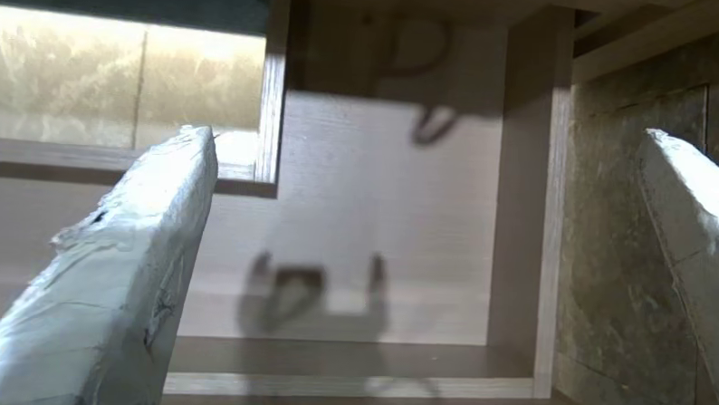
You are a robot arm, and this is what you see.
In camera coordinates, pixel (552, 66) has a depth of 19.2 inches.
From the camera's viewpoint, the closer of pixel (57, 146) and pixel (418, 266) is pixel (57, 146).
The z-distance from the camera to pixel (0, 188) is 20.1 inches.
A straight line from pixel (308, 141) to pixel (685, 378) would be 15.0 inches long.
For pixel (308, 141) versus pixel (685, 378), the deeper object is pixel (308, 141).
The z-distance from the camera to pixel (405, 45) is 22.4 inches.
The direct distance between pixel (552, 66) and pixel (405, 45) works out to 6.0 inches.
